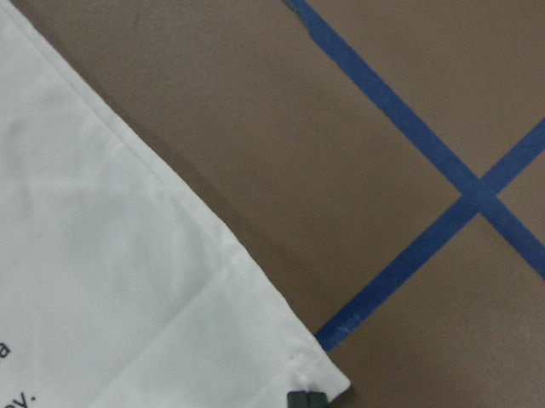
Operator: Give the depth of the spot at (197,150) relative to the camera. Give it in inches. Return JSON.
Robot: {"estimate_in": 7.0}
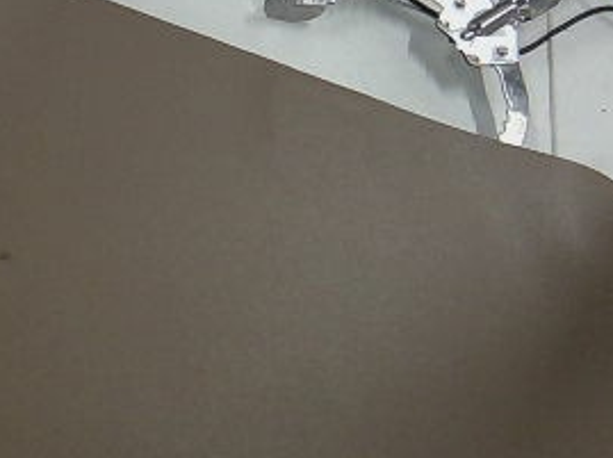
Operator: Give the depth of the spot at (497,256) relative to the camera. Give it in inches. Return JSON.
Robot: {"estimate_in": 16.3}
